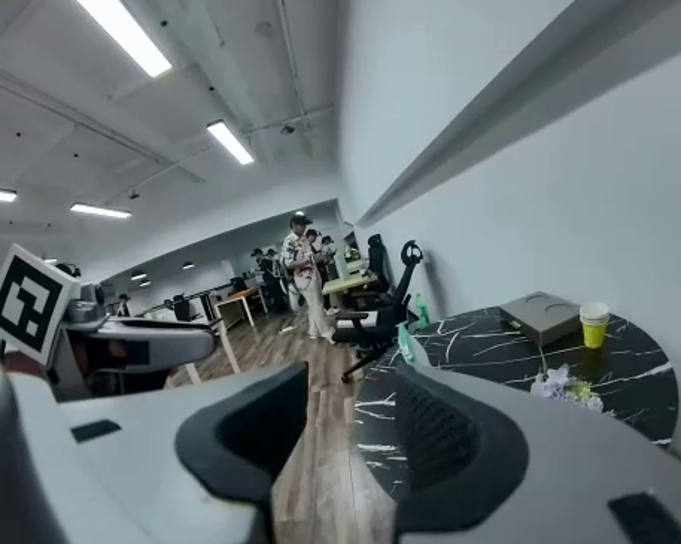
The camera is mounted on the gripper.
Q: How far apart, point to point, are the pouch @ (410, 343) and the spot at pixel (477, 207)? Tell me briefly.
A: Close to 0.83 meters.
Q: Which is at less depth: the spot at pixel (362, 410) or the spot at pixel (216, 294)? Tell me briefly.
A: The spot at pixel (362, 410).
Q: Find the distance between the pouch @ (410, 343) and the camera. Tell me briefly.
A: Maybe 0.48 meters.
Q: Now find how far the spot at pixel (343, 119) is from the spot at pixel (300, 58). Tell me briefly.
A: About 0.87 meters apart.
Q: What distance is there between the spot at pixel (279, 224) and the spot at pixel (216, 294)? Answer in a sentence.
A: They're about 2.13 meters apart.
Q: For this image, is the camera closer to the spot at pixel (279, 224) or not, when compared with the spot at pixel (474, 289)?
A: no
Q: Need the closer of the spot at pixel (343, 119) and the spot at pixel (300, 58) to the camera. Answer in a sentence.
A: It's the spot at pixel (300, 58).
Q: Straight-line distance, the spot at pixel (362, 410) to the spot at pixel (474, 289)? Tell me briefly.
A: Straight line: 1.01 meters.
